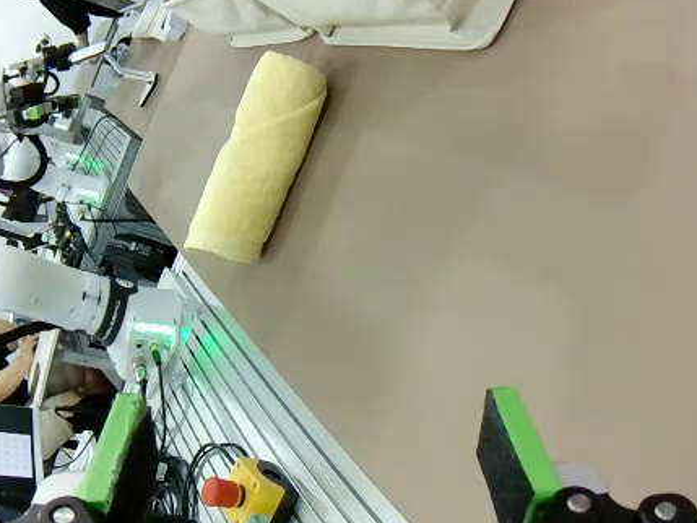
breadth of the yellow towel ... 8.0 centimetres.
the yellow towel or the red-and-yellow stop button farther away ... The red-and-yellow stop button.
